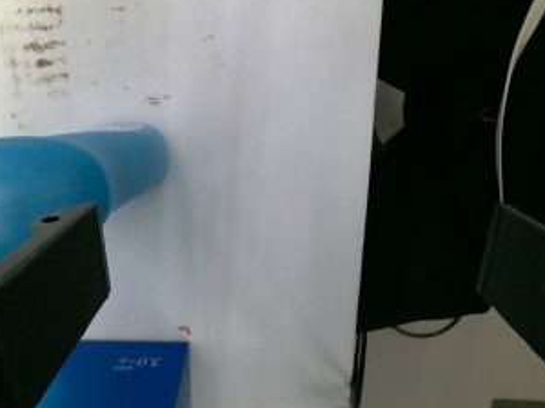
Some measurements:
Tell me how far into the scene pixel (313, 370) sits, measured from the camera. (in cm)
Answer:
34.5 centimeters
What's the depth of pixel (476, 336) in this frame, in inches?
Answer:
46.1 inches
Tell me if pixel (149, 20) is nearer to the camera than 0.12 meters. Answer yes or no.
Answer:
No
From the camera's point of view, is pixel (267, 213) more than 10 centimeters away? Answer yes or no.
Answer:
Yes
